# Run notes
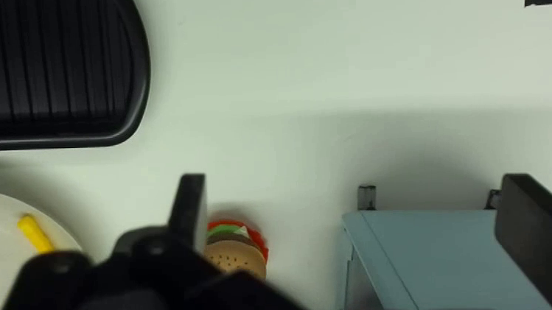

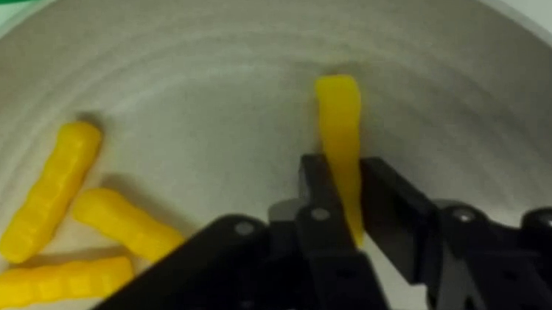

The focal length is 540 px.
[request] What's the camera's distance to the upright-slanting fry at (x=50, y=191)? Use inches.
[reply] 6.9
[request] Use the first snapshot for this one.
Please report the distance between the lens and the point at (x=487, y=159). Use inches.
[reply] 21.8
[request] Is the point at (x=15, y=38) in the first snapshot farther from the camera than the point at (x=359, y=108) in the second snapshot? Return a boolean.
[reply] True
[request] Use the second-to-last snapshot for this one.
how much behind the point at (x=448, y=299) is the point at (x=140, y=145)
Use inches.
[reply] 4.9
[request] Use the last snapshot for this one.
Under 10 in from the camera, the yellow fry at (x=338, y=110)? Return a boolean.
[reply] True
